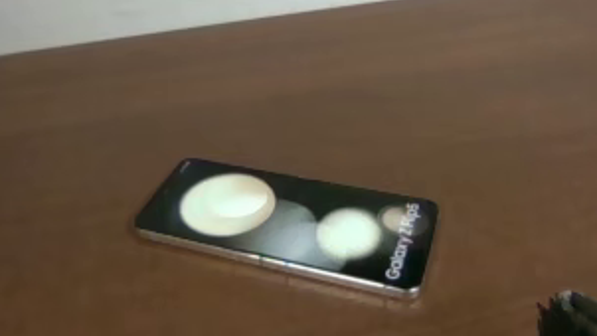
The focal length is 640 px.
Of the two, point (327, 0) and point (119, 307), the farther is point (327, 0).
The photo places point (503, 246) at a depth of 35.4 cm.
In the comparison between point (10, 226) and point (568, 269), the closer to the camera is point (568, 269).
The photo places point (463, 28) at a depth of 57.3 cm.
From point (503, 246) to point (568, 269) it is 3.3 cm.
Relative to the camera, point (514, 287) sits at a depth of 33.1 cm.
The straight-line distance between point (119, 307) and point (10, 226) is 10.8 cm.
